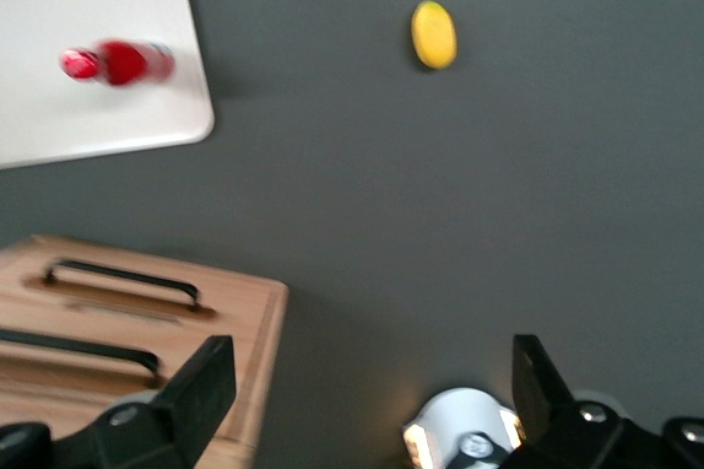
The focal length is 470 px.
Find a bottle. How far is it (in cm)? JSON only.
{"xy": [118, 63], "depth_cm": 46.6}
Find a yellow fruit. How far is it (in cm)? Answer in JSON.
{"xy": [434, 38], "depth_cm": 59.3}
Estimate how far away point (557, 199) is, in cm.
71.4
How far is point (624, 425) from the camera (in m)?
0.092
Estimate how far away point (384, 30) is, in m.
0.626
